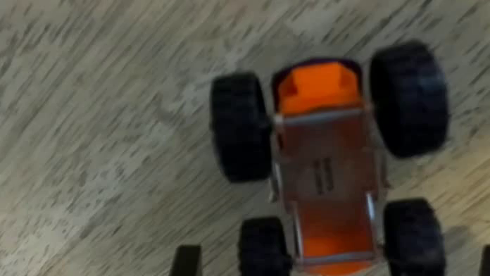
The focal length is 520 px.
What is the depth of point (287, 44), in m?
0.152
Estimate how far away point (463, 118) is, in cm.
15.7
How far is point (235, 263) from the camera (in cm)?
19.3
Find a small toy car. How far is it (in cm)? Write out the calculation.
Pixel: (322, 159)
Edges: (322, 58), (348, 274)
Size in pixels = √((348 - 322)² + (274 - 58)²) = 218 px
Physical size ≈ 5.9 cm
Distance = focal length × physical size / size in pixels = 520 × 5.9 / 218 = 14.1 cm
